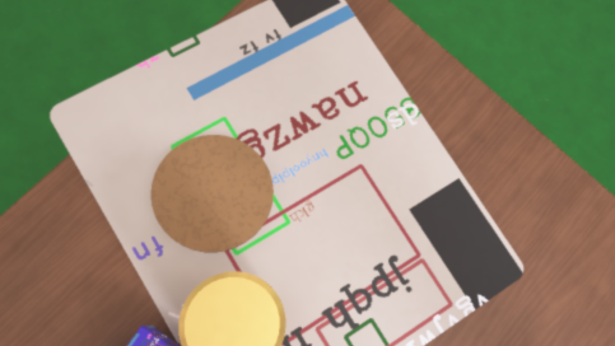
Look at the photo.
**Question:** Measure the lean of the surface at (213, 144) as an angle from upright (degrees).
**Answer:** 90 degrees

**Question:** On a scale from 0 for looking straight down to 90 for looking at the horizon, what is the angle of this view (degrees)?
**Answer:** 15 degrees

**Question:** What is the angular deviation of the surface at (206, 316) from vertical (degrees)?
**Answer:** 90 degrees

